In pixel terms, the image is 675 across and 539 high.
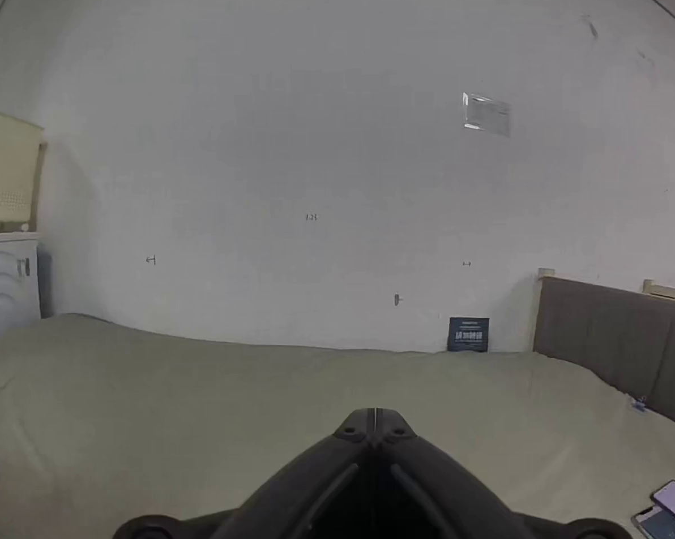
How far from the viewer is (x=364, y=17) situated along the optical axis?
107.6 centimetres

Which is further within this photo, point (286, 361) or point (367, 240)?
point (367, 240)

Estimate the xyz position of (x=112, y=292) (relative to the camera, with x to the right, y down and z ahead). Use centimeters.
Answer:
(-94.4, 8.9, 114.9)

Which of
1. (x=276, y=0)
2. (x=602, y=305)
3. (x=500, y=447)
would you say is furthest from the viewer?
(x=276, y=0)

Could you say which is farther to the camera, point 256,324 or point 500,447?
point 256,324

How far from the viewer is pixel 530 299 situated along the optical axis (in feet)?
3.850

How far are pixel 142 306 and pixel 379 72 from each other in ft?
4.282

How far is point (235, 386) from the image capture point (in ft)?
2.420

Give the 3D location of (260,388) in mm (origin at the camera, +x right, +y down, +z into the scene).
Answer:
(-193, 289, 747)

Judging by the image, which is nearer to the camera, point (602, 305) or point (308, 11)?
point (602, 305)

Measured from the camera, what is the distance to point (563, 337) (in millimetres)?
905

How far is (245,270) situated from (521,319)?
1.115 meters

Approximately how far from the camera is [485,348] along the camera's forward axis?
118.2cm

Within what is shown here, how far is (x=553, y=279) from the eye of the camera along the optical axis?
1.028 meters

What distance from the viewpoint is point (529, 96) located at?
1109 mm

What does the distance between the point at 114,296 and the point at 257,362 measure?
2.455 feet

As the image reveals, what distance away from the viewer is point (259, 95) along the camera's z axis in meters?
1.105

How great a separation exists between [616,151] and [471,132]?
86.9 cm

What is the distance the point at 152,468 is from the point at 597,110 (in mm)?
2053

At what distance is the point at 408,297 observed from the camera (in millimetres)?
1167

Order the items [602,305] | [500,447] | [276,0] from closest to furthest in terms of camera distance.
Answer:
[500,447] → [602,305] → [276,0]

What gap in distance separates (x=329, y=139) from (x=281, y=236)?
0.395 m

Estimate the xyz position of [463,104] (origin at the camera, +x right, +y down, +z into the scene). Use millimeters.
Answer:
(487, -670, 1114)
